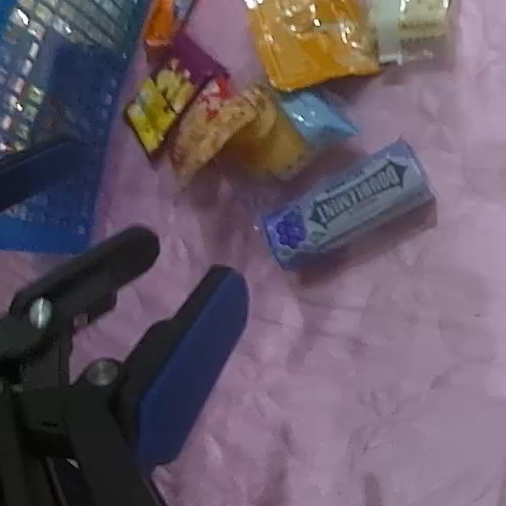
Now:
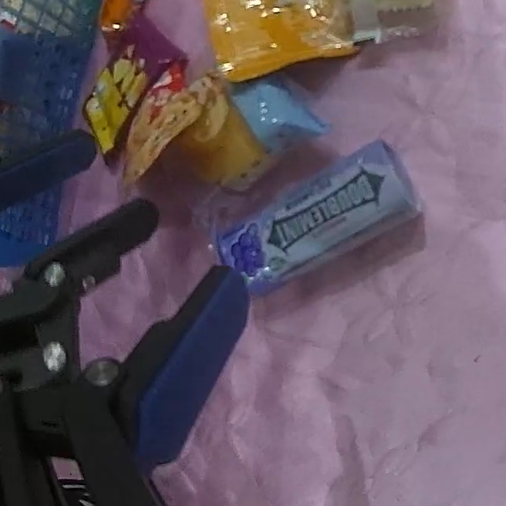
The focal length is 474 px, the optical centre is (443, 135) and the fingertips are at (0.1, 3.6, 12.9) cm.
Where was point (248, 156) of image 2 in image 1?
[292, 151]
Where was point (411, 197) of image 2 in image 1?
[426, 184]
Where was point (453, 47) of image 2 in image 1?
[459, 69]
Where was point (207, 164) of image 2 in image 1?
[254, 159]
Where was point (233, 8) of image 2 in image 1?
[277, 31]
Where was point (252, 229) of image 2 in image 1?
[296, 210]
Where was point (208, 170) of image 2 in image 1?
[255, 163]
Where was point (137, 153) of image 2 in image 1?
[196, 147]
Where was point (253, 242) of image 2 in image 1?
[296, 220]
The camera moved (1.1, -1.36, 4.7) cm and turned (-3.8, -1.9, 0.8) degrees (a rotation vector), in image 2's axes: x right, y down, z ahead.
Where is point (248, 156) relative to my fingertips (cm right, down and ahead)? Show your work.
Match in image 1: (292, 151)
Lens distortion: too large to triangulate
Depth by eye ~ 16.8 cm
Right of the camera ~ -7.4 cm
Down from the camera ~ 0.8 cm
Offset = (right, down, depth) - fingertips = (-7.4, 0.8, 16.8) - (0.1, 3.6, 12.9) = (-7.5, -2.8, 3.9) cm
Between the fingers? no
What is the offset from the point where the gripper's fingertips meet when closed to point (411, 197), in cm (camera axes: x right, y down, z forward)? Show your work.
Match in image 1: (426, 184)
Lens distortion: small
With the camera's turn undone = (426, 184) rotated by (3.8, 1.9, -0.8) degrees = (442, 152)
Disparity in y = 152 - 197 = -45 px
Pixels from centre = 152 - 135 = 17 px
Depth = (focal length * move down - pixels from centre * move ahead) / disparity = (474 * (-1.36) - 17 * 4.7) / (-45) = (-644.64 - 79.9) / (-45) = -724.54 / (-45) = 16.1 cm
Right of the camera = (x - centre x) * depth / focal length = (411 - 443) * 16.1 / 474 = -1.1 cm
Down from the camera = (y - centre y) * depth / focal length = (197 - 135) * 16.1 / 474 = 2.1 cm
Offset = (right, down, depth) - fingertips = (-1.1, 2.1, 16.1) - (0.1, 3.6, 12.9) = (-1.2, -1.5, 3.2) cm
Between the fingers? no
